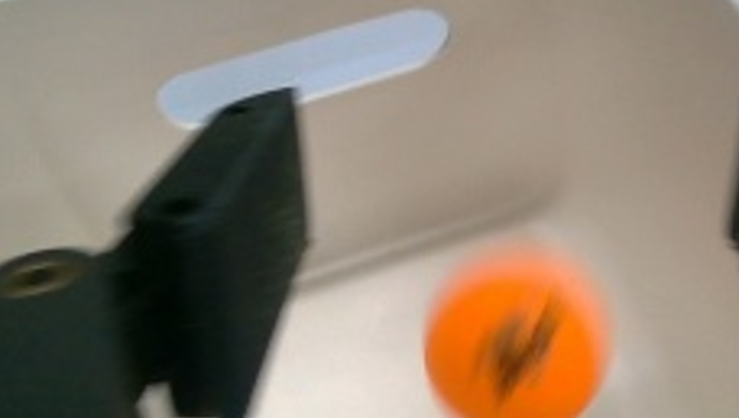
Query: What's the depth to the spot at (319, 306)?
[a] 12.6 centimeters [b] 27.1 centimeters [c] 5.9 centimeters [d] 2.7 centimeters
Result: b
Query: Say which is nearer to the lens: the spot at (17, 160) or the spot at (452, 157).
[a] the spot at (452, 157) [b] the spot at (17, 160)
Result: b
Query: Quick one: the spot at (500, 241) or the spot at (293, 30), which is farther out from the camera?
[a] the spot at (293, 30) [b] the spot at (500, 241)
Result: b
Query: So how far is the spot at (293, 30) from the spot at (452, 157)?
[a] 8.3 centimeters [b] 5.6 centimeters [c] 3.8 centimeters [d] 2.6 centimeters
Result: a
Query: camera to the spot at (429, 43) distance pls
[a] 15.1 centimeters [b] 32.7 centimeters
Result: b
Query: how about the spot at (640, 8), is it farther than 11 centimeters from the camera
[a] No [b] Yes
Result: b
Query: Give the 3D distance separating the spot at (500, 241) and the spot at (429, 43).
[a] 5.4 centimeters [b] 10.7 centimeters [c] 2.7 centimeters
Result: b
